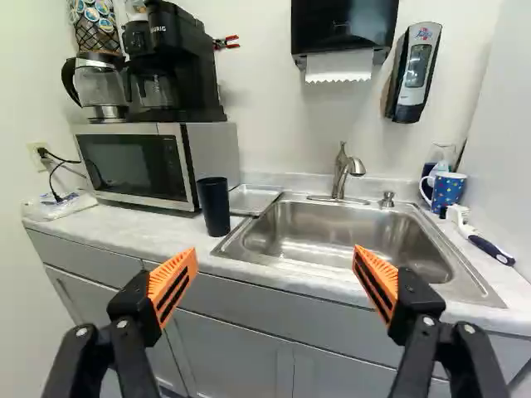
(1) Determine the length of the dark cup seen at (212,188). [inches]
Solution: 7.0 inches
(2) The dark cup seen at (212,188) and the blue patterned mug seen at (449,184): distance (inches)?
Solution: 30.3 inches
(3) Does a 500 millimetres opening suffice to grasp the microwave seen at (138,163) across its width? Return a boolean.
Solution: True
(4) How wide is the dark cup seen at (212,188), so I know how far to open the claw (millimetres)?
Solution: 75 millimetres
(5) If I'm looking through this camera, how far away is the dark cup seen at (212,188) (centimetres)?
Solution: 53.4 centimetres
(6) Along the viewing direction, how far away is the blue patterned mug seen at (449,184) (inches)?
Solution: 25.9 inches
